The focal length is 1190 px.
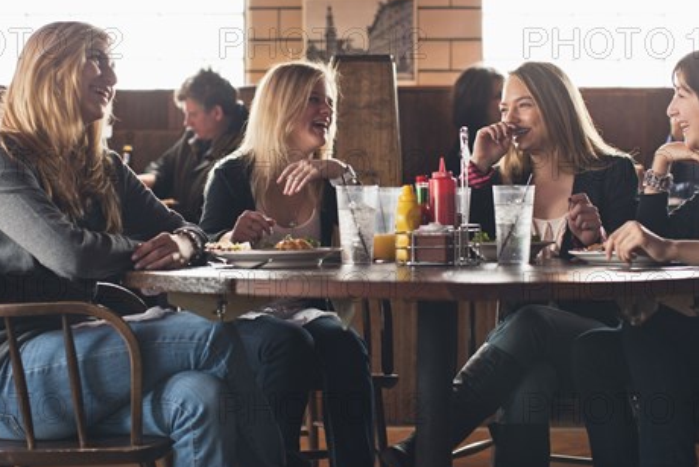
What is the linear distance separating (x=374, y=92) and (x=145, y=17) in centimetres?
288

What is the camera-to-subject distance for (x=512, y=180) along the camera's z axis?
324 cm

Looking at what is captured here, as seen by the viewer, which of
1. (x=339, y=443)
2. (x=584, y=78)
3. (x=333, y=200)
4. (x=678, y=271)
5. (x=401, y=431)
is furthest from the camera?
(x=584, y=78)

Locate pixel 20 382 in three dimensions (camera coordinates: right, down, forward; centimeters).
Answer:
(-59, 27, 216)

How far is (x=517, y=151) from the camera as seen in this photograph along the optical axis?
10.7ft

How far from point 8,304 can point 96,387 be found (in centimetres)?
23

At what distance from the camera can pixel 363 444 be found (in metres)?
2.62

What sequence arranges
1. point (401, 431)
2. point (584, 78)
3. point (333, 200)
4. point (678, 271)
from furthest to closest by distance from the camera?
1. point (584, 78)
2. point (401, 431)
3. point (333, 200)
4. point (678, 271)

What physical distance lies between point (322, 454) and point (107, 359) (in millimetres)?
1046

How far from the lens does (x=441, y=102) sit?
561 cm

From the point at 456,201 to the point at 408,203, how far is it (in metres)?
0.15

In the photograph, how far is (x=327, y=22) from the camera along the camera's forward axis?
721cm

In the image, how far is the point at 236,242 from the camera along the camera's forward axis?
280 cm

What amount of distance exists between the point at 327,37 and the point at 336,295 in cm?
539

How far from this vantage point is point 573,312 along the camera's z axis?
291cm

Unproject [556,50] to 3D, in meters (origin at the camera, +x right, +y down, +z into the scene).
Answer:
(1.25, -1.10, 7.14)

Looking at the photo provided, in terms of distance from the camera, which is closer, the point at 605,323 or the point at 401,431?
the point at 605,323

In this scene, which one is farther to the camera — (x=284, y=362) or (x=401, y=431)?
(x=401, y=431)

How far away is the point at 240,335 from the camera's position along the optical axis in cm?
266

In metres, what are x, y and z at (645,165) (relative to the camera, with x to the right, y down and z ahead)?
(1.46, -0.34, 5.86)

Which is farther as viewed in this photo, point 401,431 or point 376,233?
point 401,431

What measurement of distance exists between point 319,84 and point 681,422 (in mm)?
1610

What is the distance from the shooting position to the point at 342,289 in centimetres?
194
